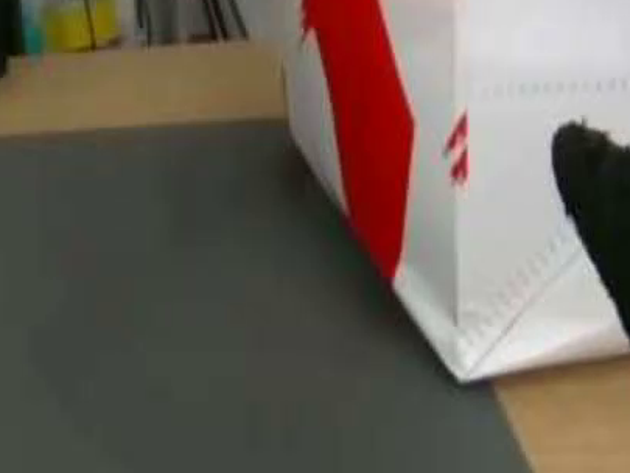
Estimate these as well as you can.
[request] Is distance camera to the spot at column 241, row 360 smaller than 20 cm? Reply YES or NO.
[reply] NO
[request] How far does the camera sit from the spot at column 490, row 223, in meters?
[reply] I'd say 0.337 m.
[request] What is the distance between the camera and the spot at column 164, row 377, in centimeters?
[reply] Depth: 36.5 cm.
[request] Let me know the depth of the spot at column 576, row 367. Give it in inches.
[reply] Maybe 14.8 in.
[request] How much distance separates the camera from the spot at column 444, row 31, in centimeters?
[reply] The spot at column 444, row 31 sits about 31.9 cm away.
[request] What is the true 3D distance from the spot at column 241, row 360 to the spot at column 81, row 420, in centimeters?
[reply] Approximately 8.1 cm.
